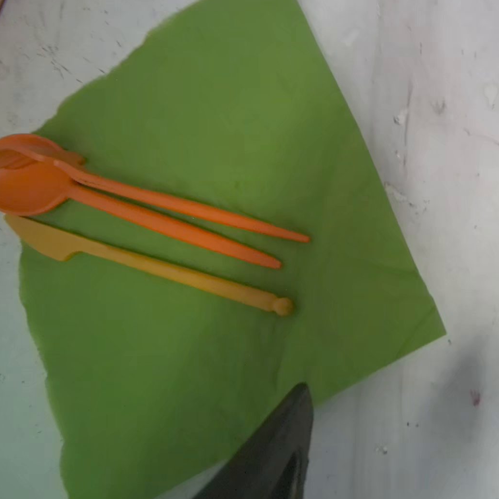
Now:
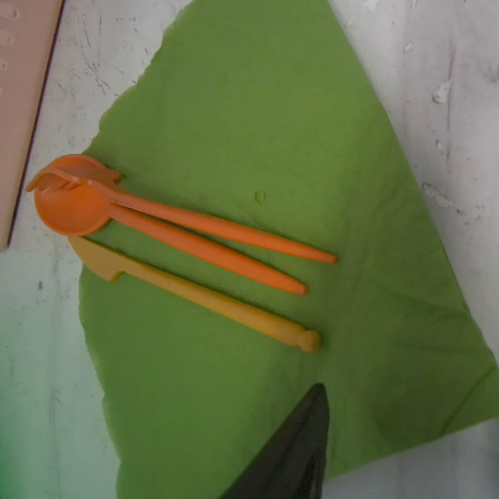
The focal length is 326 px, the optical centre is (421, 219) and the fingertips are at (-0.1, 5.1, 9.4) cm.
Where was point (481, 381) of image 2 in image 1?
[425, 318]
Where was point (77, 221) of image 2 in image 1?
[27, 200]
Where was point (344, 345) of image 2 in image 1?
[315, 307]
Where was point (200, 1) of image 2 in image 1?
[189, 11]
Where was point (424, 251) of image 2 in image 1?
[386, 232]
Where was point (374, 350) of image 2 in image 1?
[343, 307]
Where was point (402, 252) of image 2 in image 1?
[369, 232]
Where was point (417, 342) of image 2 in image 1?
[377, 298]
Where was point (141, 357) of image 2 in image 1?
[96, 334]
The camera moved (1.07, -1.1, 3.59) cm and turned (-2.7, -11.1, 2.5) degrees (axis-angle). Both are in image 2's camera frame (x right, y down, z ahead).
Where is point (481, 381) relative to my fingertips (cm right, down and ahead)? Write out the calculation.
Match in image 1: (425, 318)
Lens distortion: small
Without the rotation = (425, 318) rotated by (2.7, 11.1, -2.5) degrees = (493, 302)
Disparity in y = 302 − 381 = -79 px
Pixels from centre = 302 − 219 = 83 px
Depth = (focal length × move down − pixels from centre × move ahead) / disparity = (326 × (-1.1) − 83 × 3.59) / (-79) = (-358.6 − 297.97) / (-79) = -656.57 / (-79) = 8.3 cm
Right of the camera ≈ 1.5 cm
Down from the camera ≈ 3.9 cm
Offset = (right, down, depth) − fingertips = (1.5, 3.9, 8.3) − (-0.1, 5.1, 9.4) = (1.6, -1.2, -1.1) cm
Between the fingers? maybe
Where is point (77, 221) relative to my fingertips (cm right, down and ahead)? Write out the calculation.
Match in image 1: (27, 200)
Lens distortion: small
Without the rotation = (27, 200) rotated by (2.7, 11.1, -2.5) degrees = (153, 202)
Disparity in x = 153 − 77 = 76 px
Pixels from centre = 153 − 421 = -268 px
Depth = (focal length × move right − pixels from centre × move ahead) / disparity = (326 × 1.07 − (-268) × 3.59) / 76 = (348.82 − (-962.12)) / 76 = 1310.94 / 76 = 17.2 cm
Right of the camera = (x − centre x) × depth / focal length = (77 − 421) × 17.2 / 326 = -18.1 cm
Down from the camera = (y − centre y) × depth / focal length = (221 − 219) × 17.2 / 326 = 0.1 cm
Offset = (right, down, depth) − fingertips = (-18.1, 0.1, 17.2) − (-0.1, 5.1, 9.4) = (-18.0, -5.0, 7.8) cm
Between the fingers? no
